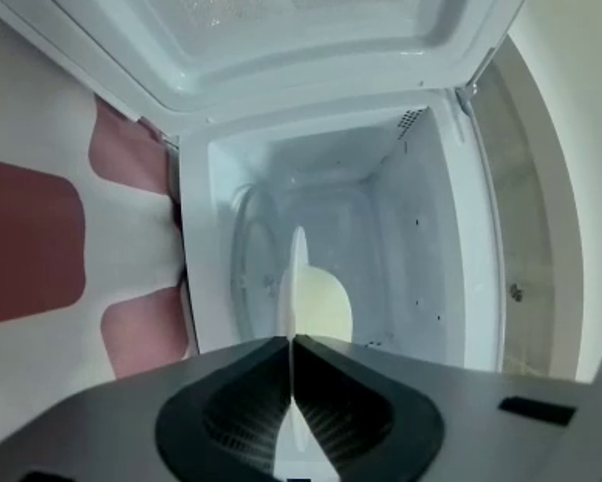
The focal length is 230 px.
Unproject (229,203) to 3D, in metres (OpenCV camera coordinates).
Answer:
(-0.061, -0.032, 0.193)

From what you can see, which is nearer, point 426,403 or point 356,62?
point 426,403

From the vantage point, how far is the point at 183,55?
3.78 inches

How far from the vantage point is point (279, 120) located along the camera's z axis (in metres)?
0.156

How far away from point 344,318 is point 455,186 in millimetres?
121

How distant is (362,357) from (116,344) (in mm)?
136

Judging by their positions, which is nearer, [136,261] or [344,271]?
[136,261]

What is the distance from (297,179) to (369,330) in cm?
29.2

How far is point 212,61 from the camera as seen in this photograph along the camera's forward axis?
105 millimetres

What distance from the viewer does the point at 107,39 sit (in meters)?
0.064

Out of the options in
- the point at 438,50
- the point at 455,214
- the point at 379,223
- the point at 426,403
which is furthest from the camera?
the point at 379,223

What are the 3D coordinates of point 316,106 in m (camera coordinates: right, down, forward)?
(0.012, -0.095, 0.149)

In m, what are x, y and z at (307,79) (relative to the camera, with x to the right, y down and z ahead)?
(0.005, -0.097, 0.123)

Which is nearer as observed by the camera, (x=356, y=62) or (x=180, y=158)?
(x=356, y=62)

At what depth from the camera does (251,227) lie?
0.757 ft

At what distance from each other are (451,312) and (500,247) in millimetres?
63

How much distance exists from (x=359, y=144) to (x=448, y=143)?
121 millimetres

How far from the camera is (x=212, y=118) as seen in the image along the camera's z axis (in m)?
0.144

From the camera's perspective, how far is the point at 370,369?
0.252 feet

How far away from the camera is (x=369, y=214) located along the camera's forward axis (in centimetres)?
40.4

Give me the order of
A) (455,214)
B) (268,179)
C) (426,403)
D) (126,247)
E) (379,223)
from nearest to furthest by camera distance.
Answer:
(426,403) < (126,247) < (455,214) < (268,179) < (379,223)

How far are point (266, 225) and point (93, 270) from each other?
21.4cm

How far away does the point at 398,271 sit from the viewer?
0.354m
